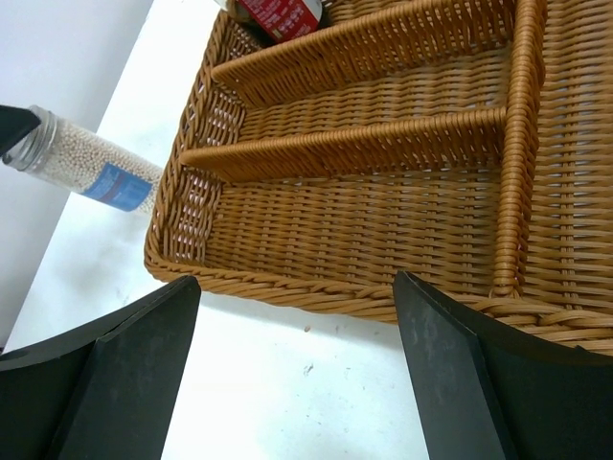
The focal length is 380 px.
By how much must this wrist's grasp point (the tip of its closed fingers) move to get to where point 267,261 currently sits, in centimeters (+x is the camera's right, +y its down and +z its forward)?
(-2.7, 0.3, 14.9)

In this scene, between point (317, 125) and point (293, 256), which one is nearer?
point (293, 256)

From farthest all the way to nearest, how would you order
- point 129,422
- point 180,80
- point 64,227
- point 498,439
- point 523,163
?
1. point 64,227
2. point 180,80
3. point 523,163
4. point 129,422
5. point 498,439

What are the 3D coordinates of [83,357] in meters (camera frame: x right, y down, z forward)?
(-0.045, 0.025, 0.075)

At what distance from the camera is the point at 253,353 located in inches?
11.38

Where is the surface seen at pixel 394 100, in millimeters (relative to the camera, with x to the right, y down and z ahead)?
(63, -98, 276)

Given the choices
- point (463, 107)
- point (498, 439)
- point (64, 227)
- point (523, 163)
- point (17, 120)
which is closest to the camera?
point (498, 439)

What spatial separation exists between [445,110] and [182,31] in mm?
466

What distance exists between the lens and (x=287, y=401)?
0.259m

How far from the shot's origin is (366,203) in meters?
0.262

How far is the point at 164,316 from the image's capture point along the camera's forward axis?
11.4cm

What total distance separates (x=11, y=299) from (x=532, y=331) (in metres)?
0.753

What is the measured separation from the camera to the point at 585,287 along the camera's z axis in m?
0.177

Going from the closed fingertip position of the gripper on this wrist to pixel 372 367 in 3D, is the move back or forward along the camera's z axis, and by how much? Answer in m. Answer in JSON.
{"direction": "forward", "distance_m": 0.084}

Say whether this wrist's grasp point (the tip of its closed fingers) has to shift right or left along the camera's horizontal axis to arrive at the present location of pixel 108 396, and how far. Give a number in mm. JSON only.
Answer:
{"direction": "left", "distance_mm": 39}

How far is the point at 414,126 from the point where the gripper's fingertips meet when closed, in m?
0.110

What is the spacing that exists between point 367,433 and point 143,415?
0.162 m

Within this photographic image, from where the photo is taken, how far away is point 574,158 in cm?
19.5

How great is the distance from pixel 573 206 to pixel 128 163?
0.364m

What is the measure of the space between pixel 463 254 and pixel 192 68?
0.437 metres

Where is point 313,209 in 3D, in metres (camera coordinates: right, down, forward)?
(0.004, -0.018, 0.287)

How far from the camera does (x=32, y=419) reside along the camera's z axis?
0.061m

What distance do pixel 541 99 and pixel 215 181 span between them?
0.849 feet

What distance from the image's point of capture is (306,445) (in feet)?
0.791

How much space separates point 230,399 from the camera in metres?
0.288

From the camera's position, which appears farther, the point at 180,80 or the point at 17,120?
the point at 180,80

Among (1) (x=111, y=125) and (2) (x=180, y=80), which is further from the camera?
(1) (x=111, y=125)
